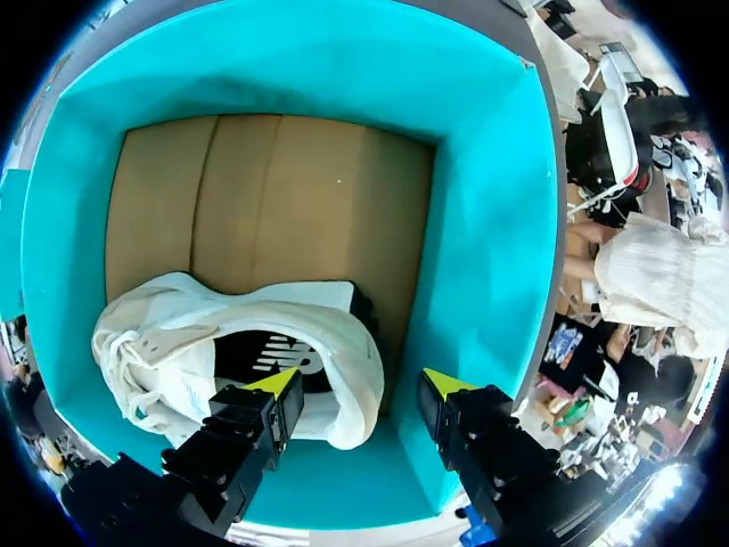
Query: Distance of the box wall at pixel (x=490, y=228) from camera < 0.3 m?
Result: yep
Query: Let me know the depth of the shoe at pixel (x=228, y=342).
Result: approximately 0.155 m
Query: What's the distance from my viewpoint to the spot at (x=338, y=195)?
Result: approximately 0.192 m
